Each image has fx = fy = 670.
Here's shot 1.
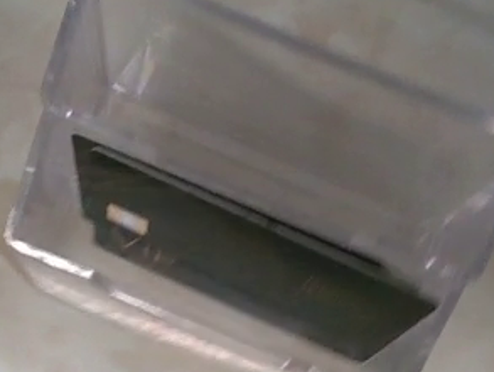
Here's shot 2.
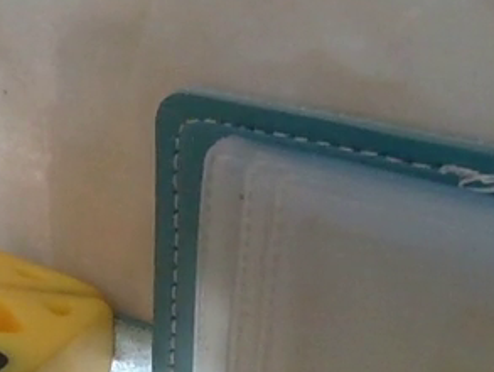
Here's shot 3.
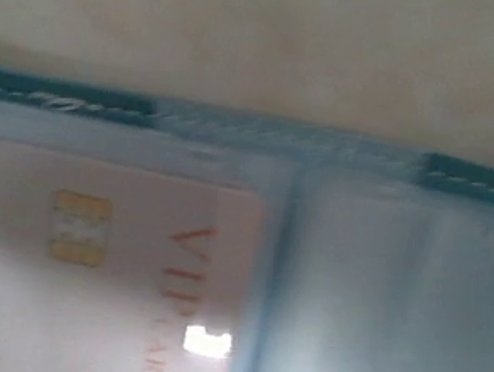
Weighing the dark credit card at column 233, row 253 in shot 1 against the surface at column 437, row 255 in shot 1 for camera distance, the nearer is the dark credit card at column 233, row 253 in shot 1.
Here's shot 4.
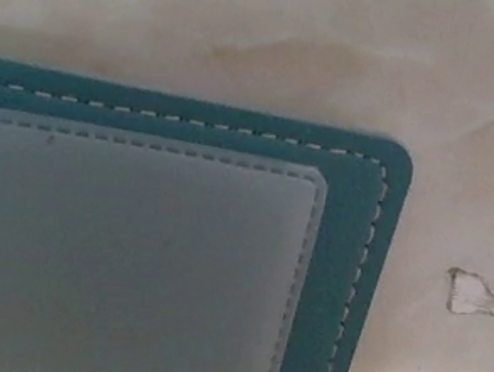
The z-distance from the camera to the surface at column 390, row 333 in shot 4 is 10.4 cm.
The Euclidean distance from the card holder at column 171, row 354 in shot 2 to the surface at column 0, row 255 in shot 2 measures 3.4 cm.
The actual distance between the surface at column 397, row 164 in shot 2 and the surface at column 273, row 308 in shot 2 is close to 2.4 cm.
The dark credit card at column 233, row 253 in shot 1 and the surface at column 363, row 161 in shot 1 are 5.9 cm apart.
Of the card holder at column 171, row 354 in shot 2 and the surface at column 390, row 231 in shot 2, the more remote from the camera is the card holder at column 171, row 354 in shot 2.
